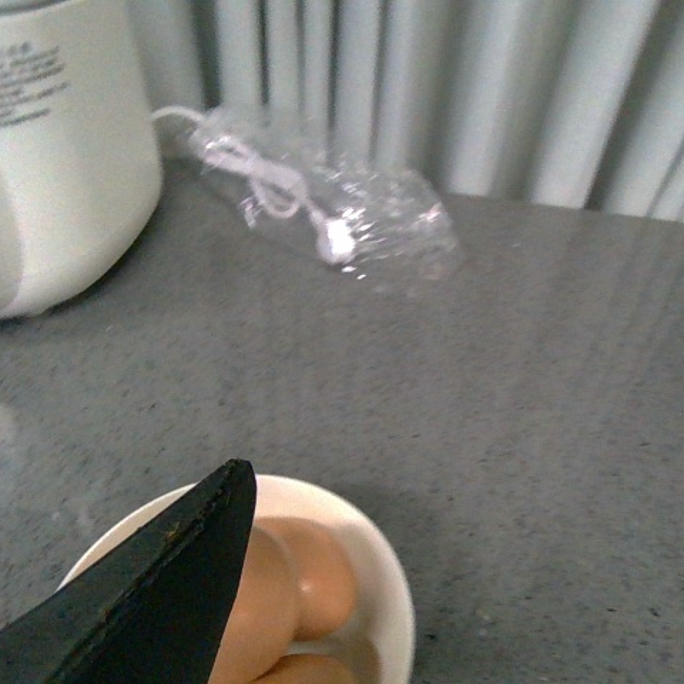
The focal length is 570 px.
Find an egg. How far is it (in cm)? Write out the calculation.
Position in the image: (328, 583)
Endpoints: (293, 517), (333, 630)
Span in the image = √((333 − 293)² + (630 − 517)²) = 120 px
True span ≈ 4.3 cm
Depth = focal length × true span / span in the image = 570 × 4.3 / 120 = 20.4 cm
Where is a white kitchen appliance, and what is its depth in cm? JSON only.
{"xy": [64, 170], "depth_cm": 29.0}
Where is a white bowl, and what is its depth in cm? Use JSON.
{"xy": [375, 641], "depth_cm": 20.0}
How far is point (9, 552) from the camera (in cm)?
23.5
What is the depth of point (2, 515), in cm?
24.6
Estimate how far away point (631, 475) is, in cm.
31.9
